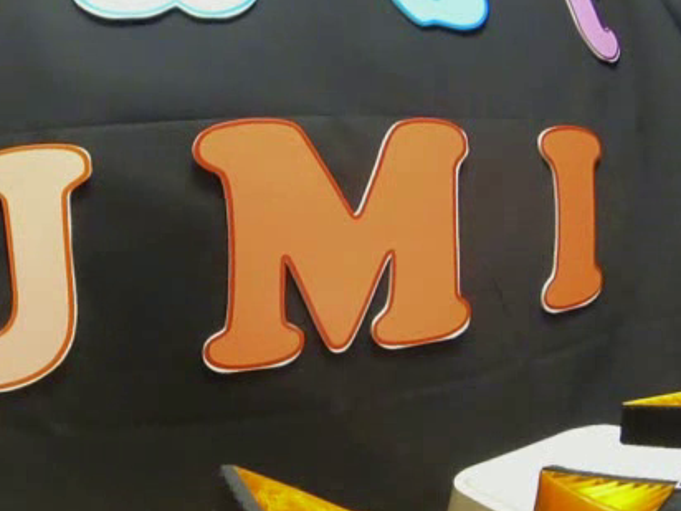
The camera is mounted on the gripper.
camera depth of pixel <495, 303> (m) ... 0.695
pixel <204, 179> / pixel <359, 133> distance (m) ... 0.204
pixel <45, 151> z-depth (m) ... 0.472
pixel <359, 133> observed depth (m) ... 0.629
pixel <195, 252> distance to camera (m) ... 0.541
